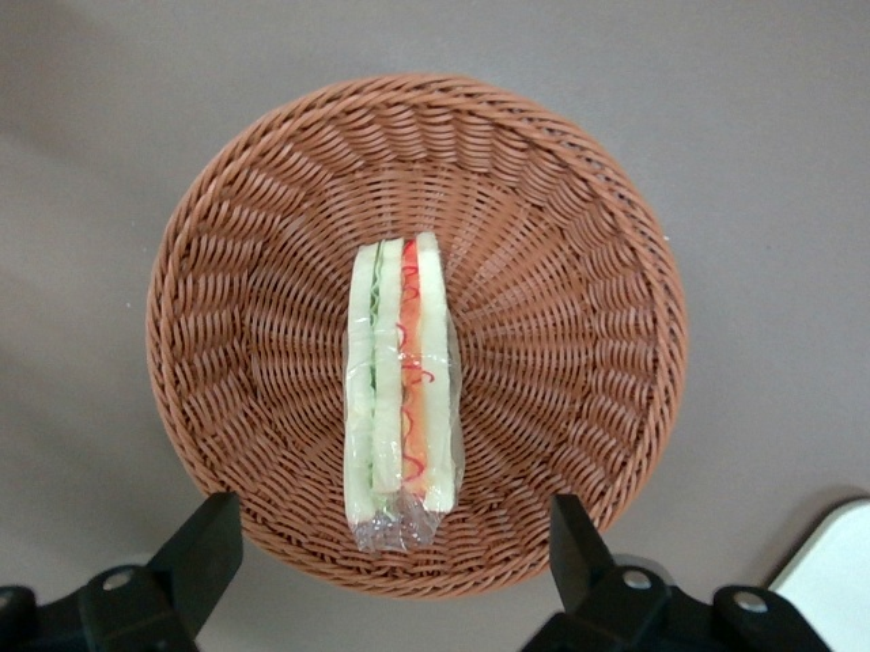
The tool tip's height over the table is 179 mm.
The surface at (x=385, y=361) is 85 mm above the table.
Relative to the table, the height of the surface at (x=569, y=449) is 21 mm.
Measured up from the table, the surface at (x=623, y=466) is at 54 mm.
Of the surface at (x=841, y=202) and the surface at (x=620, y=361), the surface at (x=841, y=202) is lower.
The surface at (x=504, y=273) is 17 mm above the table.
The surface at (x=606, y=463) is 45 mm above the table.
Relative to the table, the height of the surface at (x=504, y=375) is 18 mm.
